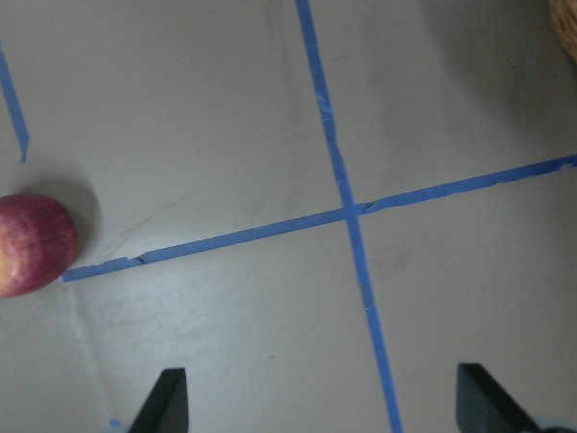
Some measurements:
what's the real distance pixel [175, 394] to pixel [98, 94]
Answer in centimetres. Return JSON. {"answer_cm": 29.0}
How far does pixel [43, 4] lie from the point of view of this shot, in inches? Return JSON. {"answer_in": 13.3}
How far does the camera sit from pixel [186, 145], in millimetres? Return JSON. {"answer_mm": 356}
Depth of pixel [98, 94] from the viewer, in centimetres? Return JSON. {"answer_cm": 35.0}
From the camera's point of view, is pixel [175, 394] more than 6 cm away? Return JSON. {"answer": true}
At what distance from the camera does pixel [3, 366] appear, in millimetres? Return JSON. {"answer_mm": 392}
